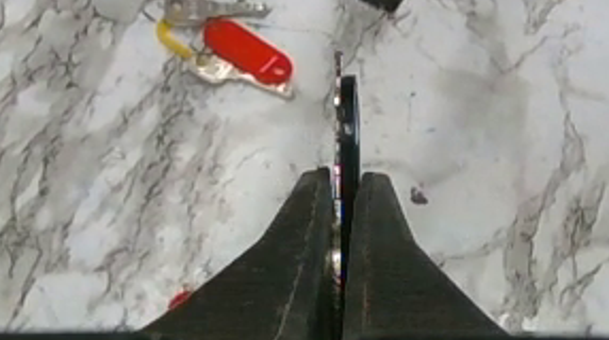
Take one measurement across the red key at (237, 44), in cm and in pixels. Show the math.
Actual size ≈ 5.1 cm
Edge pixels: (205, 23), (289, 79)
Apparent size = √((289 − 205)² + (79 − 23)²) = 101 px
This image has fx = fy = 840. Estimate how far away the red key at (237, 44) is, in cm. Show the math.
Depth = focal length × actual size ÷ apparent size = 840 × 5.1 ÷ 101 = 42.4 cm
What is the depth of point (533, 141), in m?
0.42
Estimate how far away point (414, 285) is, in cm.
9.3
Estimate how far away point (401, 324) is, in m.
0.08
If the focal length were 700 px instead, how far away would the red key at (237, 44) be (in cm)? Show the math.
Depth = focal length × actual size ÷ apparent size = 700 × 5.1 ÷ 101 = 35.3 cm
